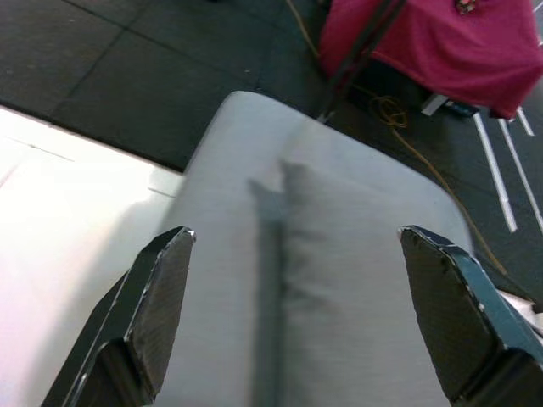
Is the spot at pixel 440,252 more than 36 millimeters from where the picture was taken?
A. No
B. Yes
B
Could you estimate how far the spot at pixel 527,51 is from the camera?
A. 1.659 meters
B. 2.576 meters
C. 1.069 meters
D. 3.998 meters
C
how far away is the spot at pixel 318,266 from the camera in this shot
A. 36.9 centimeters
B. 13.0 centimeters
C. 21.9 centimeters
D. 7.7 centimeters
A
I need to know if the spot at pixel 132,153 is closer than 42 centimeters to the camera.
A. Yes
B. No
B
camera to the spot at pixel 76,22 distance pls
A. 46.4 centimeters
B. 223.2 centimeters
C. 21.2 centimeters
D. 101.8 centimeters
D
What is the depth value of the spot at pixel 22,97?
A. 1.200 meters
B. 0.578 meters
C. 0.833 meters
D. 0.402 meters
C
